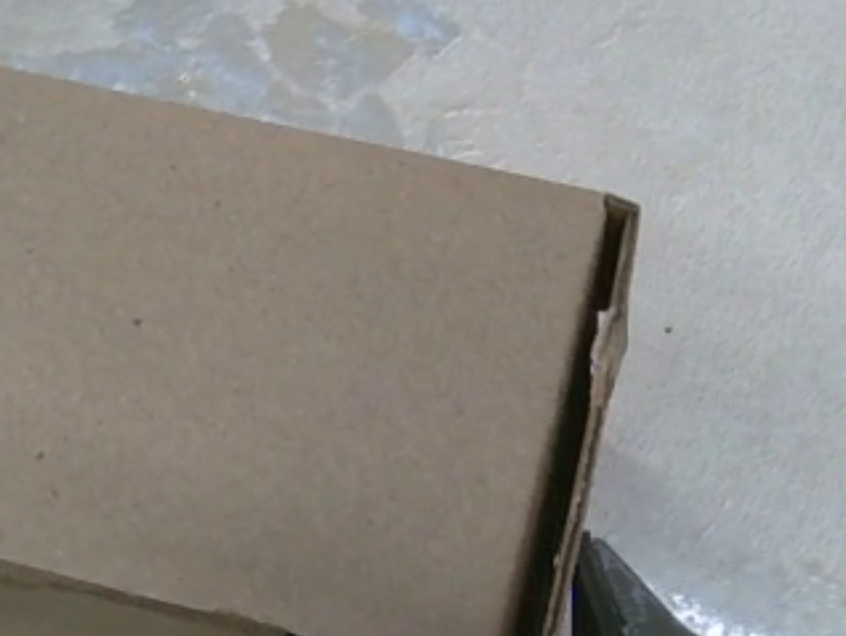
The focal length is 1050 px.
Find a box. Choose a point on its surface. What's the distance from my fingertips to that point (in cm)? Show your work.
Where the fingertips would meet: at (495, 563), depth ≈ 14.9 cm
Box: at (1, 320), depth ≈ 10.1 cm
Forward = object depth − fingertip depth = 10.1 − 14.9 = -4.8 cm
Right of the fingertips ≈ -4.8 cm
Down from the fingertips ≈ -2.9 cm
Distance = √(forward² + right² + down²) = √((-4.8)² + (-4.8)² + (-2.9)²) = 7.4 cm
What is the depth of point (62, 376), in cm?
9.9
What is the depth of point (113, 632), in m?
0.18
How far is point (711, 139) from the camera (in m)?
0.21
